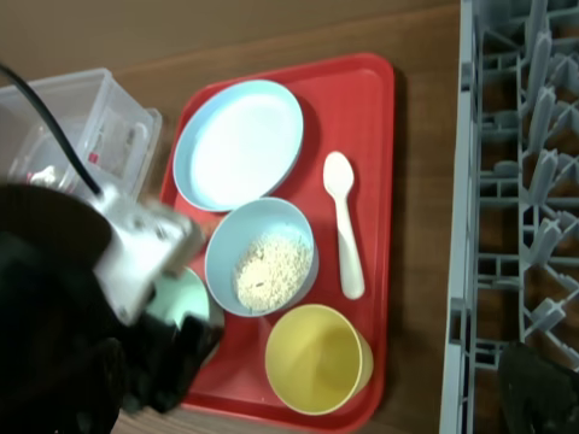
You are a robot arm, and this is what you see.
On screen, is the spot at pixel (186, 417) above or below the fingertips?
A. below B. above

A

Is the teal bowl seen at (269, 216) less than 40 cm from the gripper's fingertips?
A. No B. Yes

B

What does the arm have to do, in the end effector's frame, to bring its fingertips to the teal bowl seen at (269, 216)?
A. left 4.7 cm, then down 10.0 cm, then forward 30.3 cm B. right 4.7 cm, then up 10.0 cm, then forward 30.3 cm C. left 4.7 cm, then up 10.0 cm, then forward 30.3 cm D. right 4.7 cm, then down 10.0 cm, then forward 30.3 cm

A

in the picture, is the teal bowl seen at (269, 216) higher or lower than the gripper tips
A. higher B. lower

A

